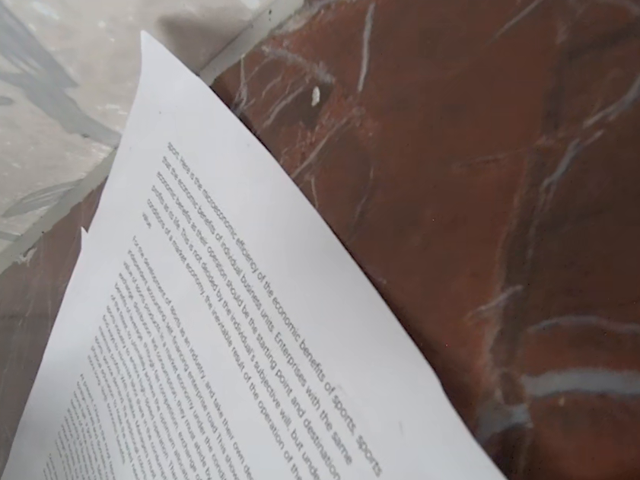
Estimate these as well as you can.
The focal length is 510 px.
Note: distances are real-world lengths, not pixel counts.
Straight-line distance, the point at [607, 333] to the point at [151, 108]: 18.8 cm.
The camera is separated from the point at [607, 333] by 9.3 cm.
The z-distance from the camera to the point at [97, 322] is 24.6 cm.
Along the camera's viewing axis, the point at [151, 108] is 21.9 cm out.
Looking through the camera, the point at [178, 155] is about 20.3 cm away.
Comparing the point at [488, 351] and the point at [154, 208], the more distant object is the point at [154, 208].
